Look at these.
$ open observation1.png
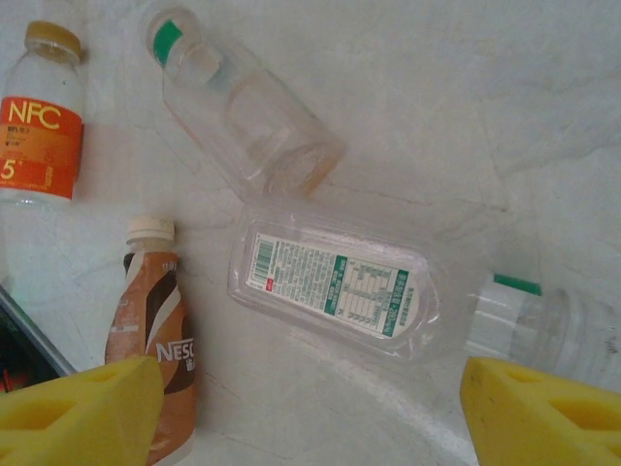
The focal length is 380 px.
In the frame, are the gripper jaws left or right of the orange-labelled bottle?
right
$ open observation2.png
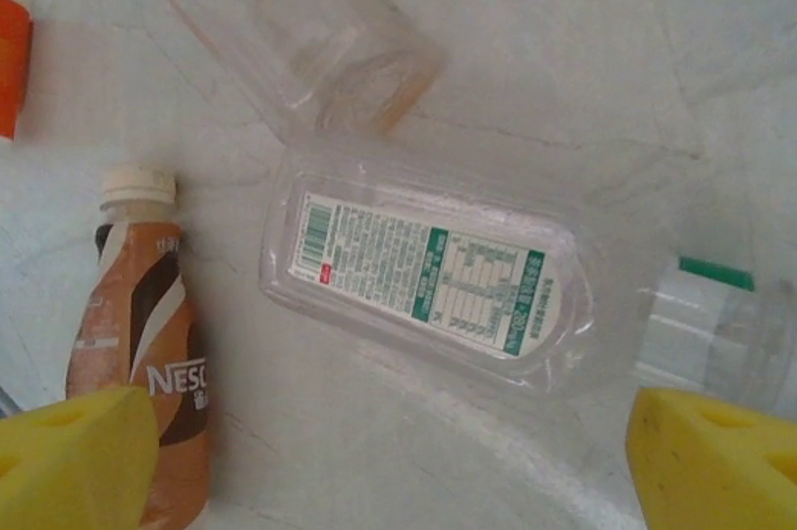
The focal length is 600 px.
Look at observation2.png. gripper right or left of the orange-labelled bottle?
right
